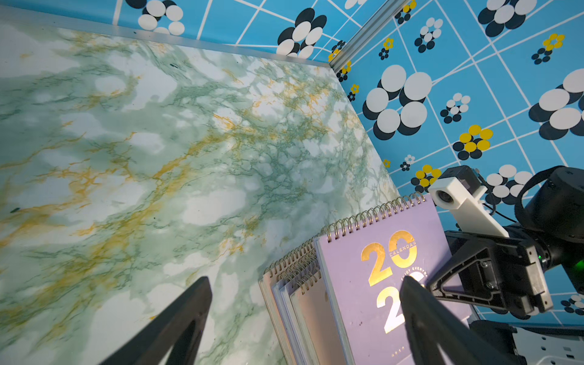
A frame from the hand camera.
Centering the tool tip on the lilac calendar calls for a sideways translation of 4.3 in right.
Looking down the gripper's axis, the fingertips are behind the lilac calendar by 4.1 in.
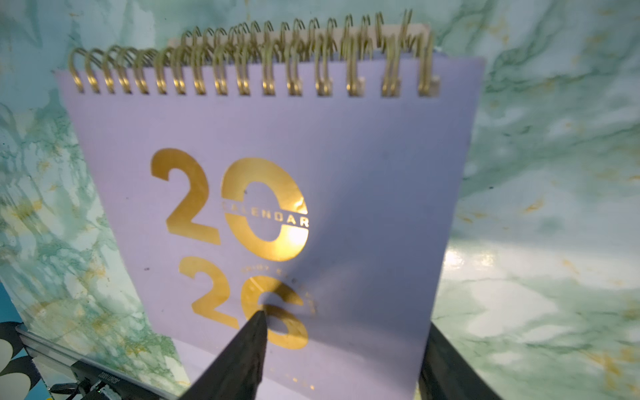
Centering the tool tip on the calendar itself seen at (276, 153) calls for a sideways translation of 0.7 in left.
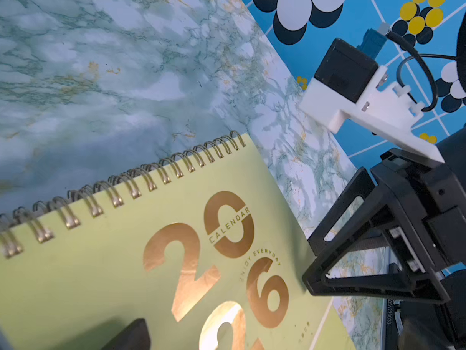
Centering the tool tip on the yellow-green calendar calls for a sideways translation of 1.7 in left.
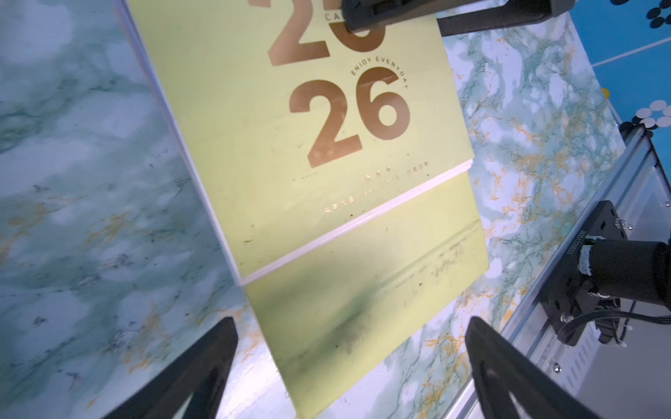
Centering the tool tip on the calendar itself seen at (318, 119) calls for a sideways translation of 0.5 in left.
